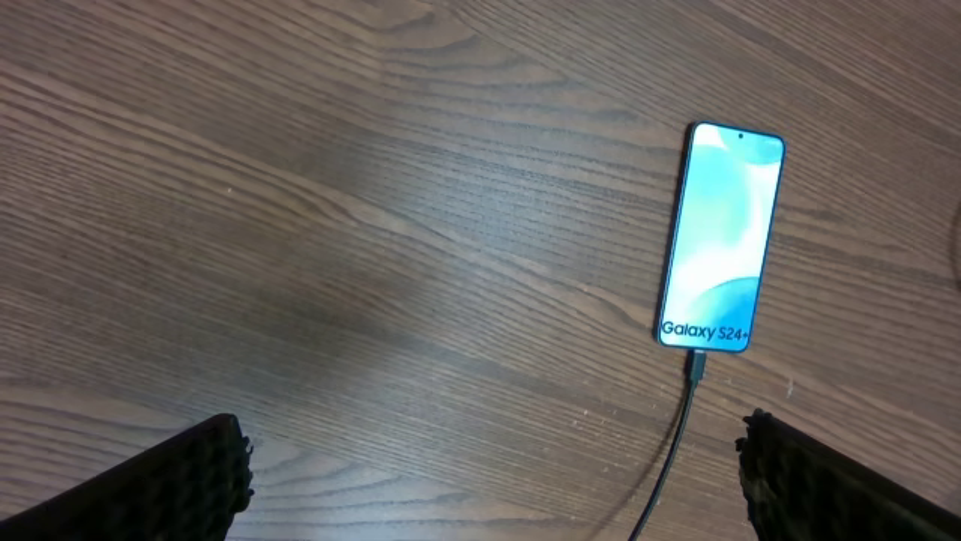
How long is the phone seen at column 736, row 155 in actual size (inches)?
6.1 in end to end.

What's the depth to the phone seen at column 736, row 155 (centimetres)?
It's about 33.7 cm away.

